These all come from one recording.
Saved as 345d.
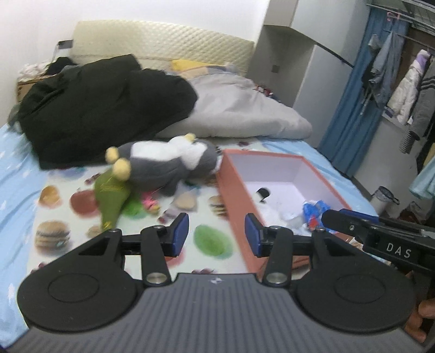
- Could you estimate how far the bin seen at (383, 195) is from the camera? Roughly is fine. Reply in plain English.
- Estimated at 1573 mm.
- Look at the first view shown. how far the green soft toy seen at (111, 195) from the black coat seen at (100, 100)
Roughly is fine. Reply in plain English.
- That's roughly 335 mm.
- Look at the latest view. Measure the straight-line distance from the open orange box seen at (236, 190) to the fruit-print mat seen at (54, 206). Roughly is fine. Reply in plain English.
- Approximately 471 mm.
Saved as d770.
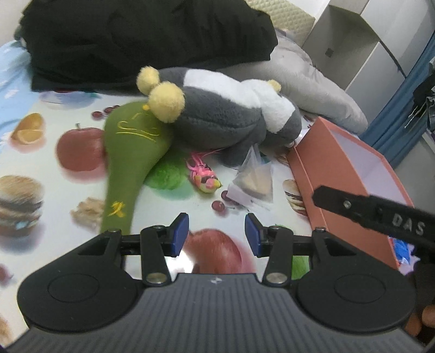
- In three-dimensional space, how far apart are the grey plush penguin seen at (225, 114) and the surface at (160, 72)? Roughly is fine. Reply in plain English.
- Around 141 mm, point to point.
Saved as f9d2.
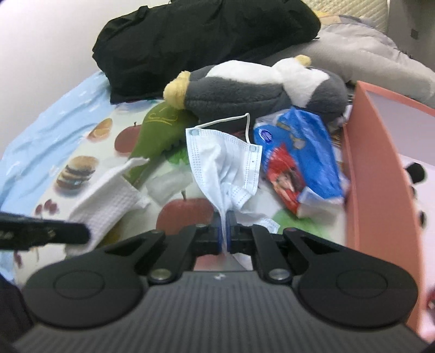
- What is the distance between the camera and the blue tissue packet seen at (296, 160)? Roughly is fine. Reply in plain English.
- Maybe 248 mm.
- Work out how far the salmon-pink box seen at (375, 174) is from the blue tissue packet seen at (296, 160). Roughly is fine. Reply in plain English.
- Estimated: 106 mm.
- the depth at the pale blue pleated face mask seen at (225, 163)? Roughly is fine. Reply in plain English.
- 162 mm from the camera.
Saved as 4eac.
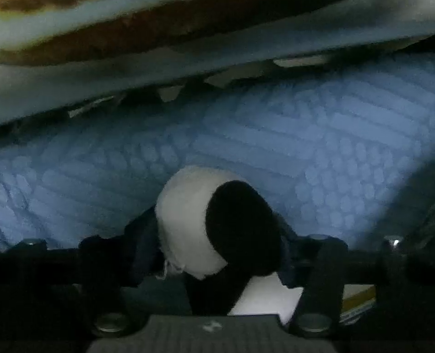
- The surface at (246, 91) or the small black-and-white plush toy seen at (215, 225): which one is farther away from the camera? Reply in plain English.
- It's the surface at (246, 91).
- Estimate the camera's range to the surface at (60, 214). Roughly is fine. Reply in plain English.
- I'd say 177 mm.
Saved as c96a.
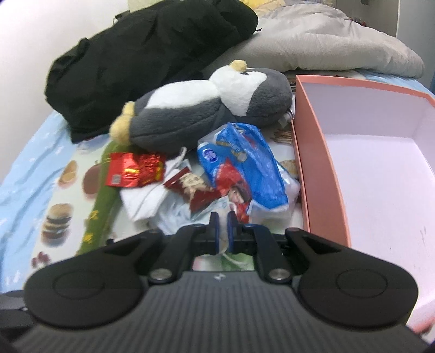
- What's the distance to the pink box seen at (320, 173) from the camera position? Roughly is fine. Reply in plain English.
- It's roughly 179 mm from the lens.
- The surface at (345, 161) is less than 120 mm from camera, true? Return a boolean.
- false
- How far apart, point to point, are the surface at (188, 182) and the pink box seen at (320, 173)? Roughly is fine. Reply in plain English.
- Close to 161 mm.
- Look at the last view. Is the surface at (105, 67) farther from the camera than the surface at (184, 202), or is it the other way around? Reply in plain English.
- The surface at (105, 67), it's more distant.
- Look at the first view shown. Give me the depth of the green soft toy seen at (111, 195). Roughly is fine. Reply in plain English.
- Around 426 mm.
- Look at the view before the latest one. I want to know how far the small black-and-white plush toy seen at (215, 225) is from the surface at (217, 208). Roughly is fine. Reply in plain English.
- Estimated: 7 mm.
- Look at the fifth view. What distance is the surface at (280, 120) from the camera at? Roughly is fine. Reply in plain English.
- The surface at (280, 120) sits about 348 mm away.
